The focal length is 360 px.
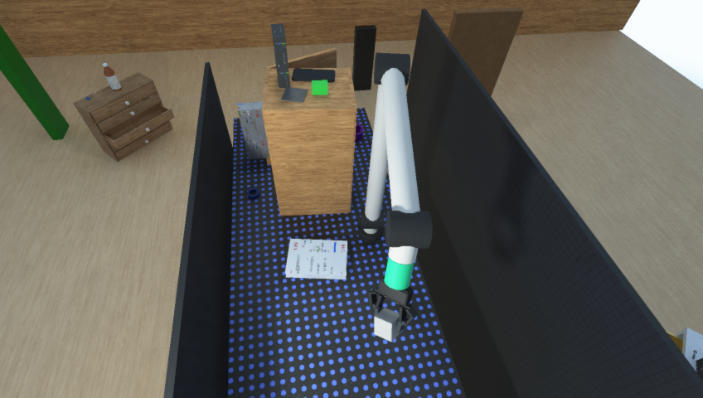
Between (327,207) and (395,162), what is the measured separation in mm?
753

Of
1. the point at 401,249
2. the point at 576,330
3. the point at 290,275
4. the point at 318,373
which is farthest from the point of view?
the point at 290,275

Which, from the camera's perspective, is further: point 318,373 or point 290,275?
point 290,275

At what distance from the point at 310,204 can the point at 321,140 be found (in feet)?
1.144

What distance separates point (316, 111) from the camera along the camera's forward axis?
1.171 metres

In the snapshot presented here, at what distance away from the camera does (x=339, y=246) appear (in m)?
1.440

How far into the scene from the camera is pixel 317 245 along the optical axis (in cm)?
144.1

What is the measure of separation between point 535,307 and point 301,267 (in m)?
0.802

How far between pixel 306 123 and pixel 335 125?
97 mm

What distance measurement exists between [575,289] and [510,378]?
1.851 feet

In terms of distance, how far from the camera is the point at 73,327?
2.136 metres

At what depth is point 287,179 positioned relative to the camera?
139.7cm

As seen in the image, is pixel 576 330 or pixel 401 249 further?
pixel 576 330

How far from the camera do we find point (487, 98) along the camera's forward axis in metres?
1.274

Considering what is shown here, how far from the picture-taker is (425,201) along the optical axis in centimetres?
198.7

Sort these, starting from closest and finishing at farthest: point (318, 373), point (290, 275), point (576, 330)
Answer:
point (576, 330), point (318, 373), point (290, 275)

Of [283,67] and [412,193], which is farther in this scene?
[283,67]

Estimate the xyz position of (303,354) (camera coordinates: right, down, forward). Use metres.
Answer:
(-0.159, 0.511, 1.199)

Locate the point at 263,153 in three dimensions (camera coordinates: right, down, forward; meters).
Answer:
(-0.427, -0.219, 1.765)

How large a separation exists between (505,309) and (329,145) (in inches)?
34.04

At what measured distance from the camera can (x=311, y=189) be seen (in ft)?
4.764

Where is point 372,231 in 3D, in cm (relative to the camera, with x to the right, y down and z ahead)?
(8.5, 13.2, 146.9)

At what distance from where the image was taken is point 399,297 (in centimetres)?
83.3
